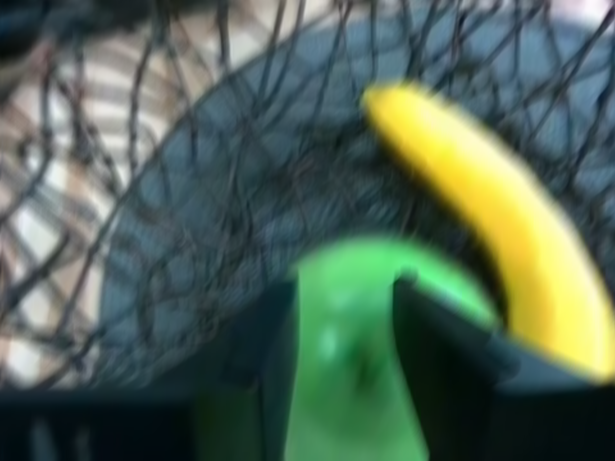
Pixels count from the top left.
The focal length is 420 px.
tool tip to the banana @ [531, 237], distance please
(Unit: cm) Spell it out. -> nine centimetres
